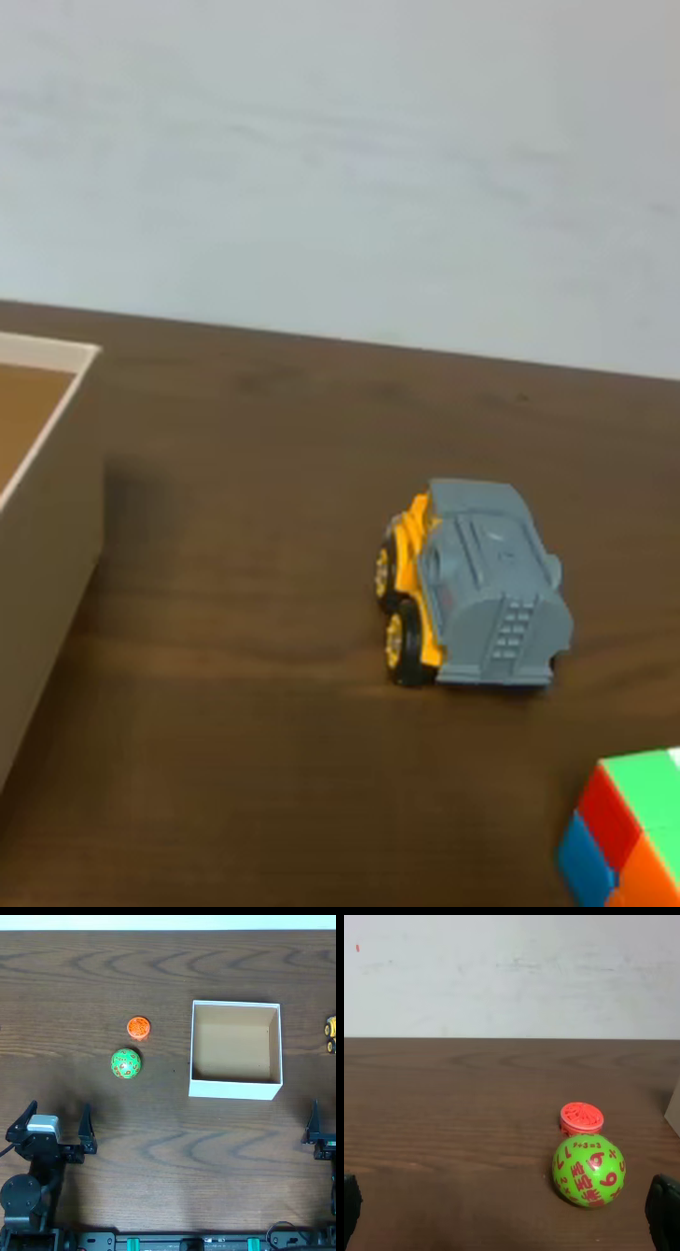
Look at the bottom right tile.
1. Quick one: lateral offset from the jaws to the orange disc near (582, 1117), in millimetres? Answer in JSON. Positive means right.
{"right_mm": 101}
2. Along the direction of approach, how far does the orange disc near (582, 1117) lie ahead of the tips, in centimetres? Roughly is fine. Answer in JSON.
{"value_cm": 24}
